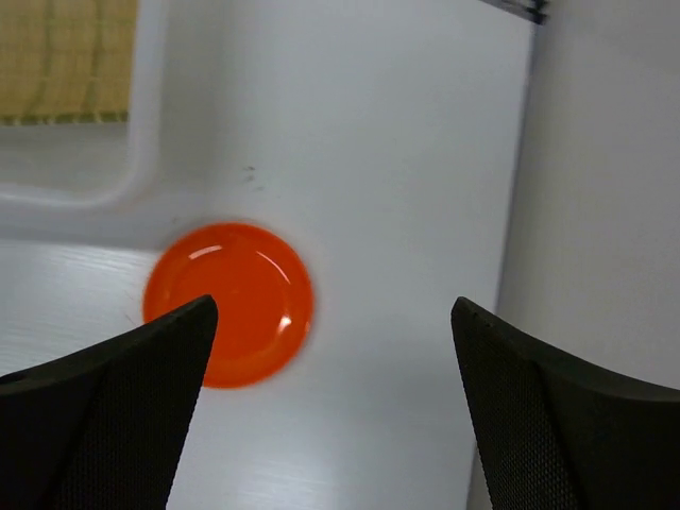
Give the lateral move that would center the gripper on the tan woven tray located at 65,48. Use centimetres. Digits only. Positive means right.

-24.6

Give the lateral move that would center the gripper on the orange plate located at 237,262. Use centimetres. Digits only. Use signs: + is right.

-10.2

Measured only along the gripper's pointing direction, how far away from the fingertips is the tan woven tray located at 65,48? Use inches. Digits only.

11.3

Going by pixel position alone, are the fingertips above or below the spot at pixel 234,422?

above

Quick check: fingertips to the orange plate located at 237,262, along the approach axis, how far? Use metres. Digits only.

0.166

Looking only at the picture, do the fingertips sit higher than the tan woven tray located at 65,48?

no

